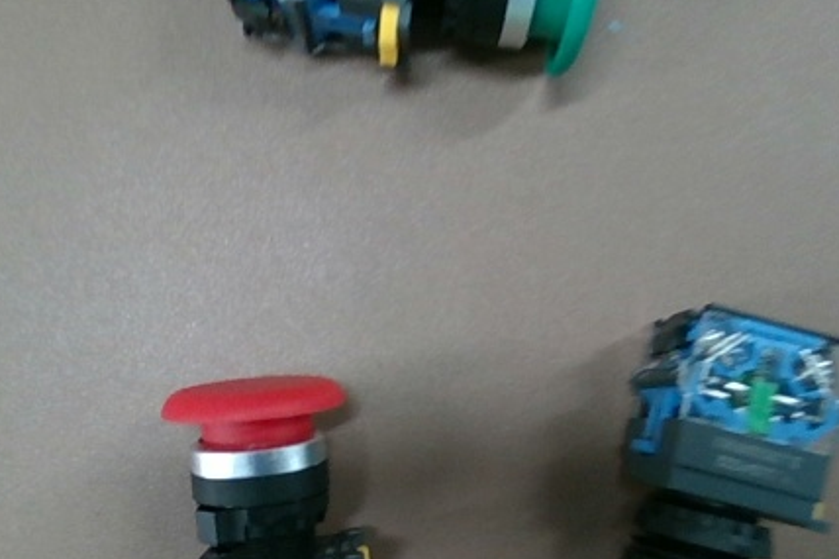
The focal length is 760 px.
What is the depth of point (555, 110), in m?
0.184
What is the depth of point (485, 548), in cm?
18.4
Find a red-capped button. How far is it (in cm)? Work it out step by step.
Position in the image: (255, 412)
Endpoints: (180, 421), (343, 403)
Apparent size = √((343 − 180)² + (421 − 403)²) = 164 px
True size ≈ 3.5 cm
Distance = focal length × true size / apparent size = 760 × 3.5 / 164 = 16.2 cm
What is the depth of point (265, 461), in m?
0.156
